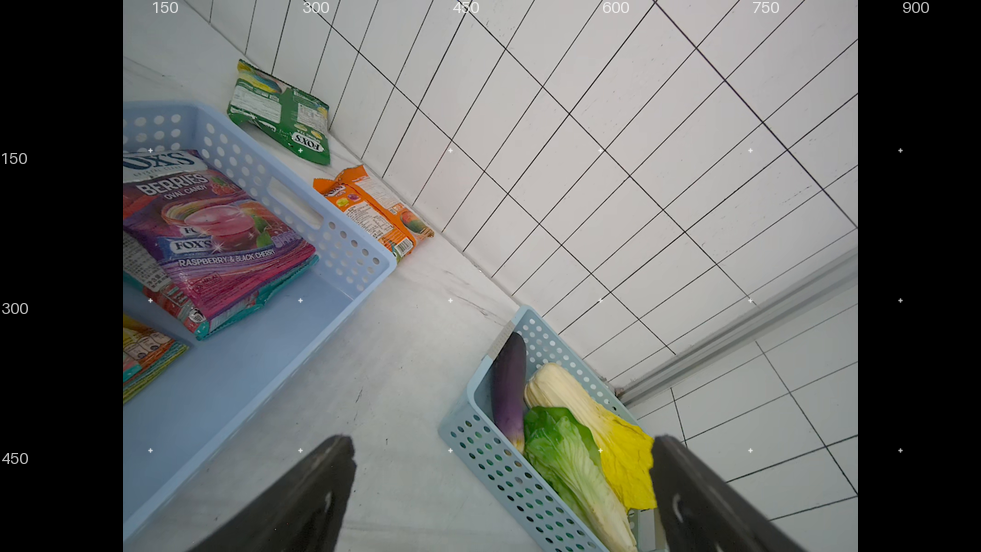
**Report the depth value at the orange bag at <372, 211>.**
I'd say 48.3 centimetres.

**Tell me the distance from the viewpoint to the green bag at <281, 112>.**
The camera is 50.6 centimetres from the green bag at <281, 112>.

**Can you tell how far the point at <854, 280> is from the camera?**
About 43.1 centimetres from the camera.

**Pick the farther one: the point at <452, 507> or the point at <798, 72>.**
The point at <798, 72>, by depth.

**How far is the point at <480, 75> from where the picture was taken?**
Roughly 50.2 centimetres from the viewpoint.

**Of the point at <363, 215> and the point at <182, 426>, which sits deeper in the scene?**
The point at <363, 215> is farther.

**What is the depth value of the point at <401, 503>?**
I'd say 29.2 centimetres.

